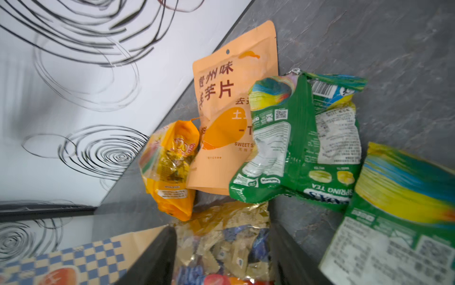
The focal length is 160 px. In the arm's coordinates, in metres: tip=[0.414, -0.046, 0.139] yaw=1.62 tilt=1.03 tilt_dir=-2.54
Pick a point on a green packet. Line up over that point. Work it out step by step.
Green packet: at (304, 160)
Where the gripper would land: (293, 217)
Gap right in the picture ≈ 0.033 m
Gap up in the picture ≈ 0.048 m
Picture right, in the arm's axes = (cos(yaw), sin(yaw)) = (cos(1.62), sin(1.62)) = (-0.049, 0.999)
Picture up, in the arm's axes = (-sin(yaw), cos(yaw)) = (-0.999, -0.049)
Move = gap right * picture right + gap up * picture up = 0.033 * (-0.049, 0.999) + 0.048 * (-0.999, -0.049) = (-0.050, 0.031) m
New position = tip + move = (0.414, -0.046) + (-0.050, 0.031) = (0.364, -0.015) m
Length of the move = sqrt((-0.050)^2 + 0.031^2) = 0.059 m
Lined up before the move (within 0.02 m)? 0.059 >= 0.02, so no
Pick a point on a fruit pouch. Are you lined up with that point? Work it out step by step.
Fruit pouch: at (169, 152)
Where the gripper would land: (293, 217)
Gap right in the picture ≈ -0.163 m
Gap up in the picture ≈ 0.090 m
Picture right, in the arm's axes = (cos(yaw), sin(yaw)) = (cos(1.62), sin(1.62)) = (-0.049, 0.999)
Picture up, in the arm's axes = (-sin(yaw), cos(yaw)) = (-0.999, -0.049)
Move = gap right * picture right + gap up * picture up = -0.163 * (-0.049, 0.999) + 0.090 * (-0.999, -0.049) = (-0.082, -0.167) m
New position = tip + move = (0.414, -0.046) + (-0.082, -0.167) = (0.332, -0.213) m
Length of the move = sqrt((-0.082)^2 + (-0.167)^2) = 0.186 m
Lined up (within 0.02 m)? 0.186 >= 0.02, so no
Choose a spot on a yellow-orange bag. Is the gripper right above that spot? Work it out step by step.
Yellow-orange bag: at (226, 72)
Where the gripper would land: (293, 217)
Gap right in the picture ≈ -0.068 m
Gap up in the picture ≈ 0.214 m
Picture right, in the arm's axes = (cos(yaw), sin(yaw)) = (cos(1.62), sin(1.62)) = (-0.049, 0.999)
Picture up, in the arm's axes = (-sin(yaw), cos(yaw)) = (-0.999, -0.049)
Move = gap right * picture right + gap up * picture up = -0.068 * (-0.049, 0.999) + 0.214 * (-0.999, -0.049) = (-0.210, -0.078) m
New position = tip + move = (0.414, -0.046) + (-0.210, -0.078) = (0.204, -0.124) m
Length of the move = sqrt((-0.210)^2 + (-0.078)^2) = 0.224 m
Lined up (within 0.02 m)? 0.224 >= 0.02, so no
